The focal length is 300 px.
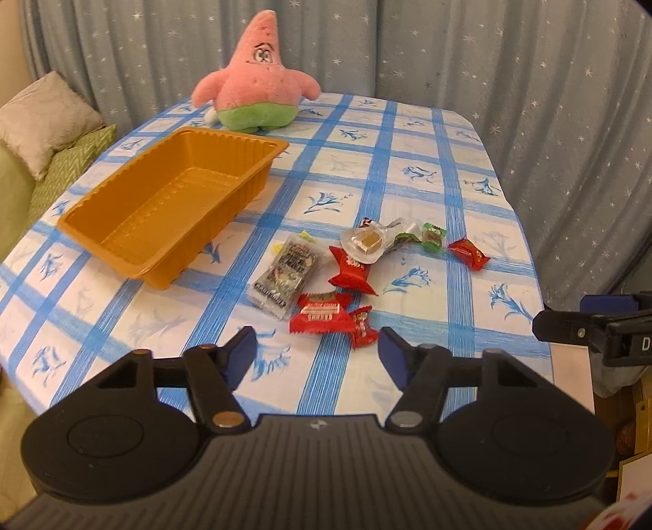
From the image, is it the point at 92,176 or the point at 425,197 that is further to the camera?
the point at 92,176

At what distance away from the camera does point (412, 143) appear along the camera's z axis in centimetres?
52.1

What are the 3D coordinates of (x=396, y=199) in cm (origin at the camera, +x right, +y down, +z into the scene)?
(10.8, -8.1, 40.3)

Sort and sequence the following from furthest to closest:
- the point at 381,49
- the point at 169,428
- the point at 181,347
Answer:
the point at 381,49, the point at 181,347, the point at 169,428

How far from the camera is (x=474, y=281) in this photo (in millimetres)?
302

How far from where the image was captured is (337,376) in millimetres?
237

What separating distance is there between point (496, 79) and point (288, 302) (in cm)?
79.1

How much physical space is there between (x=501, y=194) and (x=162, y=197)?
52.4 centimetres

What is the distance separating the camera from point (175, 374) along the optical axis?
0.269 feet

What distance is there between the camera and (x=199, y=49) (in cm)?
73.1

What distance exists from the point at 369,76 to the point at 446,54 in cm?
22.1

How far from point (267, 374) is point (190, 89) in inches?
38.74

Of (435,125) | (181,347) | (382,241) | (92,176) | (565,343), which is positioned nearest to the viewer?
(565,343)

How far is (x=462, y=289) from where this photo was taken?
0.30 m

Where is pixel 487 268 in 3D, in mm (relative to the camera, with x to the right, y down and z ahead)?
(196, 12, 314)

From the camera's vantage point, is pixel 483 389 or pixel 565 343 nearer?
pixel 483 389

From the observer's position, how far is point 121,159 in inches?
20.01

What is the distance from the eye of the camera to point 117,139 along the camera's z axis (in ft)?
3.39

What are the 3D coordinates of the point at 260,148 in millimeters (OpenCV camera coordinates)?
(-80, -153, 401)

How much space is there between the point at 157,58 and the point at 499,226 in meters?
1.10

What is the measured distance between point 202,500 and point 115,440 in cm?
2.5

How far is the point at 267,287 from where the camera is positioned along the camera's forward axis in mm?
278

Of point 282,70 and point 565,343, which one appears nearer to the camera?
point 565,343
